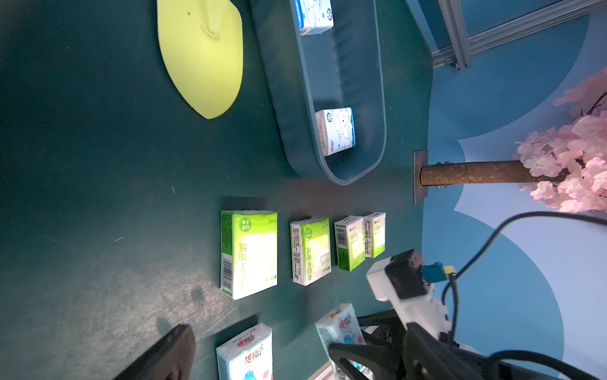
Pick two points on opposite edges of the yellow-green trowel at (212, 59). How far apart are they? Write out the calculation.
Physical size ≈ 7.0 cm
Opposite edges: (163, 59), (243, 59)
Size in the image = 243 - 163 = 80 px
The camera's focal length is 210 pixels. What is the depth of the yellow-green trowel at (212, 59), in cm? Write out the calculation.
Distance = focal length · physical size / size in the image = 210 · 7.0 / 80 = 18.4 cm
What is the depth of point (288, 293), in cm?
27.4
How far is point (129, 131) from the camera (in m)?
0.15
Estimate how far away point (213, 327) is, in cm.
20.6
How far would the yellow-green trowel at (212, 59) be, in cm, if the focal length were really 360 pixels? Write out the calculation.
Distance = focal length · physical size / size in the image = 360 · 7.0 / 80 = 31.5 cm
